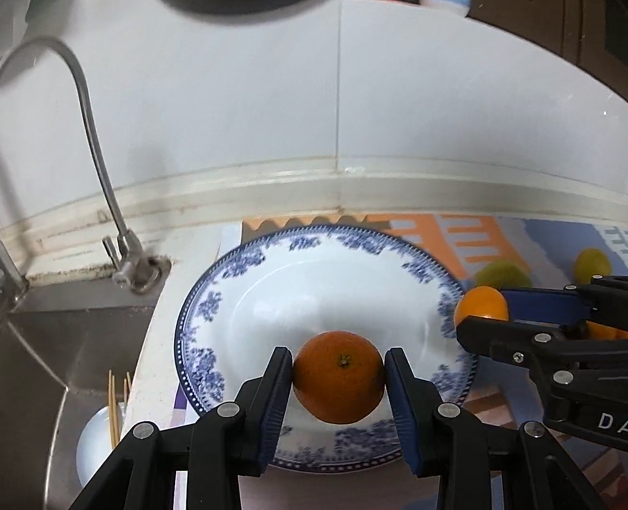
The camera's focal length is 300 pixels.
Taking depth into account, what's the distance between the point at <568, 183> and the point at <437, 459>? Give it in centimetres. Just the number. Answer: 49.7
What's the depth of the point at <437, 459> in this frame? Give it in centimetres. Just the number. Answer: 5.7
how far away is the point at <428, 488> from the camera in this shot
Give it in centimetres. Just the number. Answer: 11.1
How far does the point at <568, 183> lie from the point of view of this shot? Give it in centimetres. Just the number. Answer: 33.2
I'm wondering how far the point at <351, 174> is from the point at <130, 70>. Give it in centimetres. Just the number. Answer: 28.2
